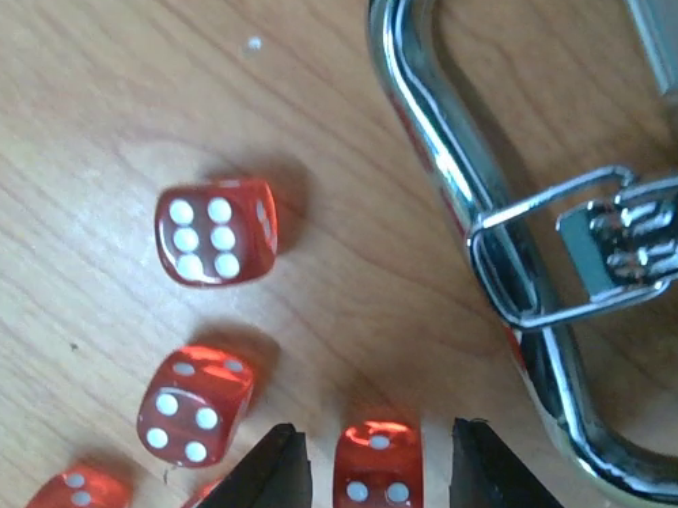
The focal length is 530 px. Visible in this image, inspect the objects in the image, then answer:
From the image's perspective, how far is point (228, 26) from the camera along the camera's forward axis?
0.090 metres

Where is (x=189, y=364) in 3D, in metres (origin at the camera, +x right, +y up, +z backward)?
(-0.026, -0.019, -0.094)

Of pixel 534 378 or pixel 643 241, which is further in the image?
pixel 534 378

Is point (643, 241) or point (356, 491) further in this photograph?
point (356, 491)

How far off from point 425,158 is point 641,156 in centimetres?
3.8

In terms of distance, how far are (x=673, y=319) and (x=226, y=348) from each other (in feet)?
0.274

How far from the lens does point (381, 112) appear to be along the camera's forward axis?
90 millimetres

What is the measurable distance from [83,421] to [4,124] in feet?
0.194

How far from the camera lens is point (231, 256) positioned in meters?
0.083

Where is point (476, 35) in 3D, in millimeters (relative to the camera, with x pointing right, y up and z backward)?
(22, 36, -86)

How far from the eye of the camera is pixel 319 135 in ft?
0.303

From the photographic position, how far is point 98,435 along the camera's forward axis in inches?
4.38

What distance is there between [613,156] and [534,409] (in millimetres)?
49

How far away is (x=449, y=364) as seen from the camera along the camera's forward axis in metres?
0.099

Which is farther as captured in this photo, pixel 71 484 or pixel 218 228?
pixel 71 484

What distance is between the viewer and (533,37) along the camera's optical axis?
8.5cm

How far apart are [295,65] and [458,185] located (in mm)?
34

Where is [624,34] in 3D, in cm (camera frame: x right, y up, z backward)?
(4.6, 3.6, -8.3)

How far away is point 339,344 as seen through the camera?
0.101 metres

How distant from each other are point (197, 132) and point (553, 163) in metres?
0.062

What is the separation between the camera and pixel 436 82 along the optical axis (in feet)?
0.265
